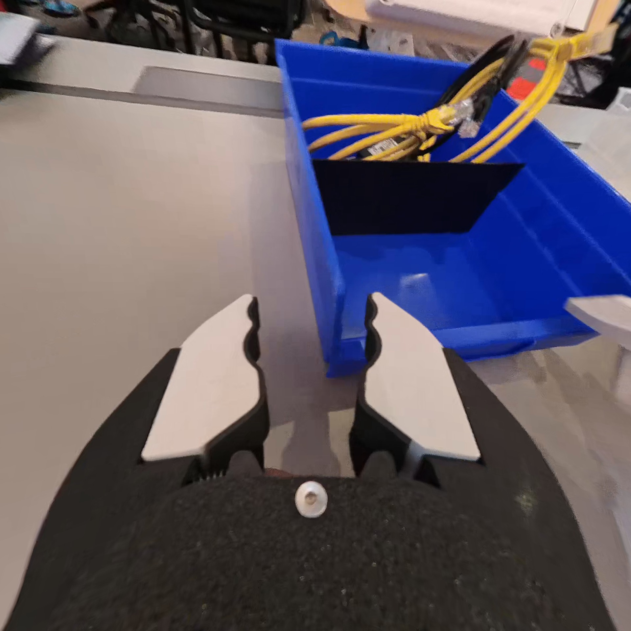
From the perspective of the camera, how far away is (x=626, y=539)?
166 mm

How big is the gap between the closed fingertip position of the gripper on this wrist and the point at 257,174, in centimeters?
23.0

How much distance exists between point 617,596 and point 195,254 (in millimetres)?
359

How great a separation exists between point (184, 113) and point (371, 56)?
243 millimetres

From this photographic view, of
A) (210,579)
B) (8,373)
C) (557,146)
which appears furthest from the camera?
(557,146)

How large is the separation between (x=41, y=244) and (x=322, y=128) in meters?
0.28

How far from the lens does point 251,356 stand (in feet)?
0.32

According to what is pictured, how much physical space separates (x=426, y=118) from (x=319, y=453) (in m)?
0.24

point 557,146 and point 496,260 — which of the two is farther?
point 496,260

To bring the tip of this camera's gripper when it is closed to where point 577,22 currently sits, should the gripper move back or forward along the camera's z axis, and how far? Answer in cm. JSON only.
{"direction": "forward", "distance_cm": 14.6}

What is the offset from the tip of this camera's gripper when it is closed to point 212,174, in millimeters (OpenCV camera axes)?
(-112, -146, 148)

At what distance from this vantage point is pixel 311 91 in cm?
27.1

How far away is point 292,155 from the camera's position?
222 millimetres

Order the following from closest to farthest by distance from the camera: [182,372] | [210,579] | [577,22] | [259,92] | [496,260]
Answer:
[210,579], [182,372], [496,260], [577,22], [259,92]

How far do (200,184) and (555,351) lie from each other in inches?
14.81

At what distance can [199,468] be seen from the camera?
0.06 m

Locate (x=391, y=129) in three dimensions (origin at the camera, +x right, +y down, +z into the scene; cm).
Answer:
(5.6, -13.7, 19.5)

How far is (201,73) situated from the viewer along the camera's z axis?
412 millimetres

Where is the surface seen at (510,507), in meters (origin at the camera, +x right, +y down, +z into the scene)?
(0.038, 0.037, 0.051)

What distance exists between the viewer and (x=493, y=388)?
0.21 meters

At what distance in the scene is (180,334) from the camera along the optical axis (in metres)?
0.19

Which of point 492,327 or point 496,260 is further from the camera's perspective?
point 496,260

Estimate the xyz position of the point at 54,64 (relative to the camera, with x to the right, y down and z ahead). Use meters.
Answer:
(-0.360, -0.346, 0.365)

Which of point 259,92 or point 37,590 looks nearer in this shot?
point 37,590

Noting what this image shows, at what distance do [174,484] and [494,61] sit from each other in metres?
0.35

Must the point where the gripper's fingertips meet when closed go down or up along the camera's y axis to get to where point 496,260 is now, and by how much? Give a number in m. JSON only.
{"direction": "up", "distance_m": 0.044}

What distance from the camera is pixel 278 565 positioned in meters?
0.04
